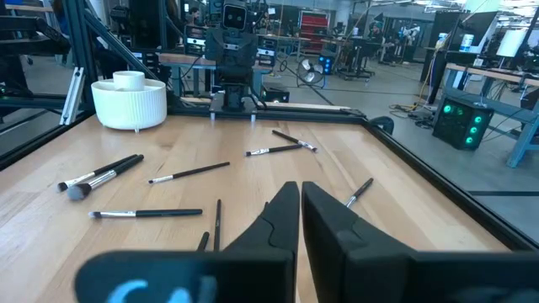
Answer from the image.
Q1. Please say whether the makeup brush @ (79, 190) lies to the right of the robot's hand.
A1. No.

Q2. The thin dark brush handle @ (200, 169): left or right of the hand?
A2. Left.

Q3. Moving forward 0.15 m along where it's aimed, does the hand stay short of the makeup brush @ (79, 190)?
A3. Yes.

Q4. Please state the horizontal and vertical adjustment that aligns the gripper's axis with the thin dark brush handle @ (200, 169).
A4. Left: 129 mm, then down: 136 mm.

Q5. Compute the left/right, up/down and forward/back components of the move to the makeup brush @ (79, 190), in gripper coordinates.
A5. Left: 268 mm, then down: 122 mm, then forward: 227 mm.

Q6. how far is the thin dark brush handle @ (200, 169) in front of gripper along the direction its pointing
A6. 329 mm.

